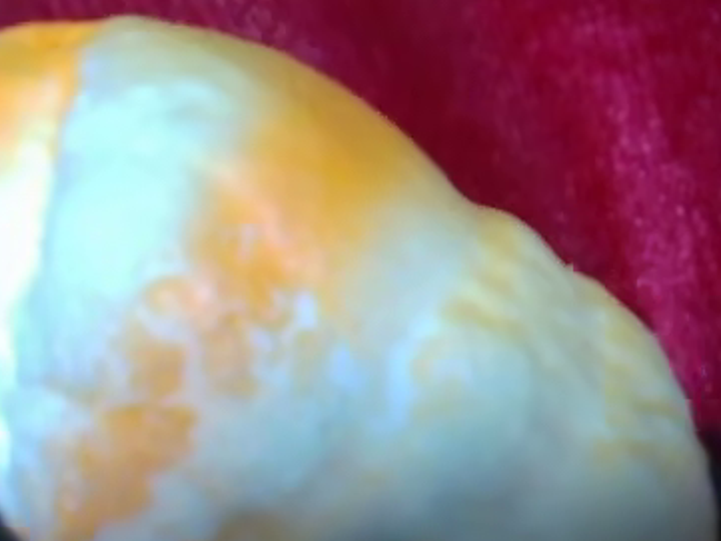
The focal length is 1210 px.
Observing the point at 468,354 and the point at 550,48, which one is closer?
the point at 468,354

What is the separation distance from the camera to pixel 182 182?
0.277ft

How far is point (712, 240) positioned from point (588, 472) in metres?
0.050

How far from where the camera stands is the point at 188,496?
8.1 centimetres

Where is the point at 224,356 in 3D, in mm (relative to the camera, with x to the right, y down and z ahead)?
(-9, 6, 81)

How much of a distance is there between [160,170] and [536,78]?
0.052 meters

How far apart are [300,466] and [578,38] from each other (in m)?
0.062

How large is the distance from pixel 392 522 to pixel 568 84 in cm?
5.9

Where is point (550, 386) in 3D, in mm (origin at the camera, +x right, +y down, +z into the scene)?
(14, 8, 89)

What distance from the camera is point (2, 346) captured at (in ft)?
0.284

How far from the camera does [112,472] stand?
0.269ft

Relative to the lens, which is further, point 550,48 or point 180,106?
point 550,48

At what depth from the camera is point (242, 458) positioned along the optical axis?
81 mm

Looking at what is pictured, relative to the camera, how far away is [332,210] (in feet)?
0.283

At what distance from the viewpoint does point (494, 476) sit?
8.4 cm

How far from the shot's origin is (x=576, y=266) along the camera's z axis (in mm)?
129

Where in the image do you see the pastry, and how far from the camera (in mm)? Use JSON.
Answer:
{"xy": [308, 390], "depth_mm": 82}
